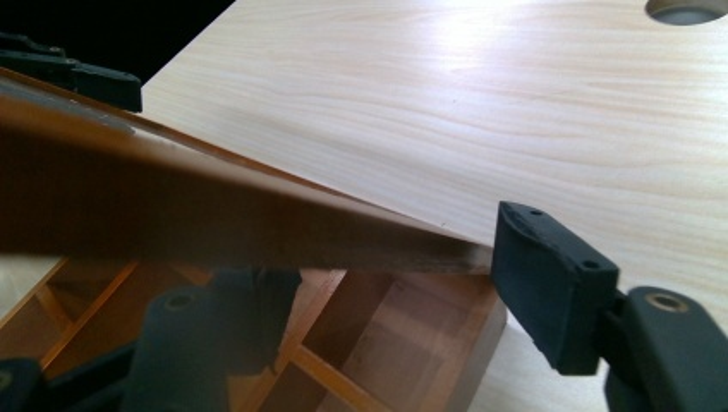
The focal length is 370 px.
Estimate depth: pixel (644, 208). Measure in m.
0.195 m
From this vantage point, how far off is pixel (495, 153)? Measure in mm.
246 mm
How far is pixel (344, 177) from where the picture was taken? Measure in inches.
11.0 in
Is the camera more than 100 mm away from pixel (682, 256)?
yes
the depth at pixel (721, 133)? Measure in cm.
20.4 cm
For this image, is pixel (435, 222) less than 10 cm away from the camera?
no
